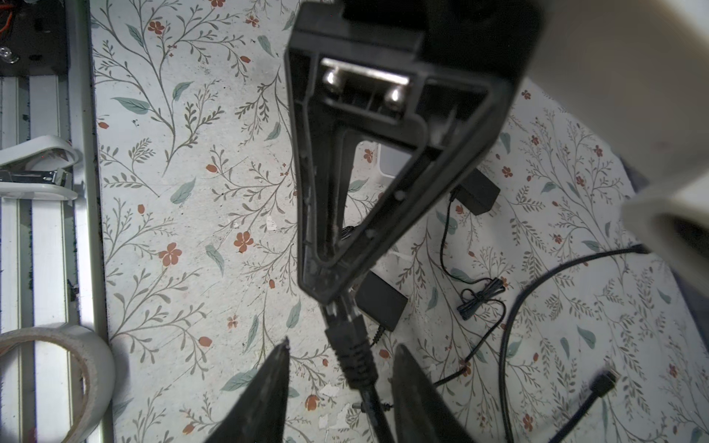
**Question:** What's the z-distance of the spot at (x=571, y=247) from the camera (cm)?
**Answer:** I'd estimate 34.1 centimeters.

**Question:** Checking: how far is the spot at (x=69, y=35) from my camera right now (cm)?
**Answer:** It's about 25.2 centimeters away.

**Question:** How far into the scene is the spot at (x=202, y=375), counting from the camera (cm)?
**Answer:** I'd say 21.3 centimeters.

**Question:** Okay, the spot at (x=412, y=260) versus the spot at (x=172, y=213): which one's closer to the camera?
**Answer:** The spot at (x=172, y=213), I think.

